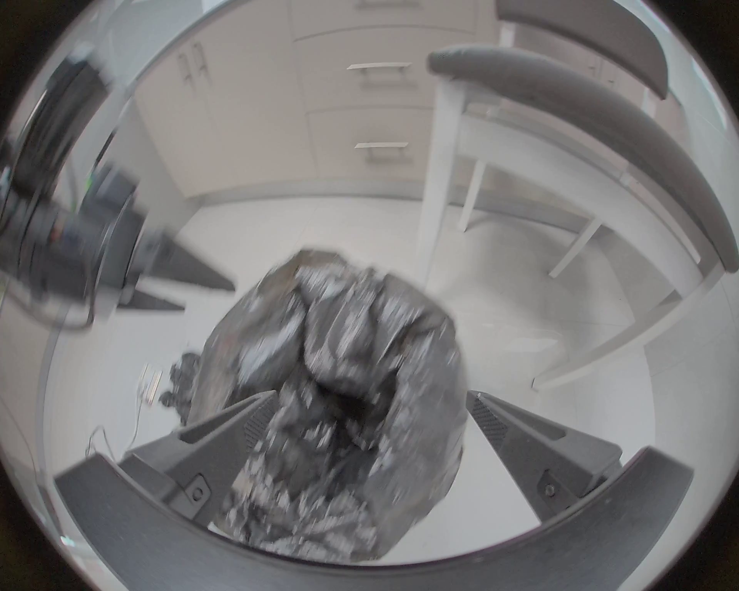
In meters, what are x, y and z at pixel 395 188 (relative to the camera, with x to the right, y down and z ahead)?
(0.099, -0.401, 0.686)

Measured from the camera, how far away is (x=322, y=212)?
2.282ft

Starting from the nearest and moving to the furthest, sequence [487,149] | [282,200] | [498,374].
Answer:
1. [487,149]
2. [498,374]
3. [282,200]

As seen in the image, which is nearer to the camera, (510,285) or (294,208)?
(510,285)

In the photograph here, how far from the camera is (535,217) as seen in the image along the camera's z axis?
603 millimetres

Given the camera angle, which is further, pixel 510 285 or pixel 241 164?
pixel 241 164

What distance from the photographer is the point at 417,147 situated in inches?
19.67

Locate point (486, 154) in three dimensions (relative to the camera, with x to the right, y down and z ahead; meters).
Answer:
(0.110, -0.132, 0.144)

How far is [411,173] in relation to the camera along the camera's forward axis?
579 millimetres

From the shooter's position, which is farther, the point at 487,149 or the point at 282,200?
the point at 282,200

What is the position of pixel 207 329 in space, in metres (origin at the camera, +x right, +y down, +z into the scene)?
(-0.448, 0.090, 0.458)

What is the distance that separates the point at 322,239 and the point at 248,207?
480 millimetres

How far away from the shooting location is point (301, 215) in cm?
69.5

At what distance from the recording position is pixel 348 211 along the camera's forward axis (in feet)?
2.25

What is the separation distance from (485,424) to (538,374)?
17.61 inches

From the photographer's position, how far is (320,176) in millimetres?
632

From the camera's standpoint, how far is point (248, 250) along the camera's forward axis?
2.015ft

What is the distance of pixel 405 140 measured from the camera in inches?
19.29

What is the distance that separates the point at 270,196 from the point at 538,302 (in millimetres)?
1076

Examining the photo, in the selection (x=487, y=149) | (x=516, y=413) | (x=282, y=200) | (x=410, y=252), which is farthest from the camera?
(x=282, y=200)

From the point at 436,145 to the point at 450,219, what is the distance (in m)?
0.52

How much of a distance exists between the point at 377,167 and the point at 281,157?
0.34m

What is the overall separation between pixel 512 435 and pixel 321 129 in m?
0.73
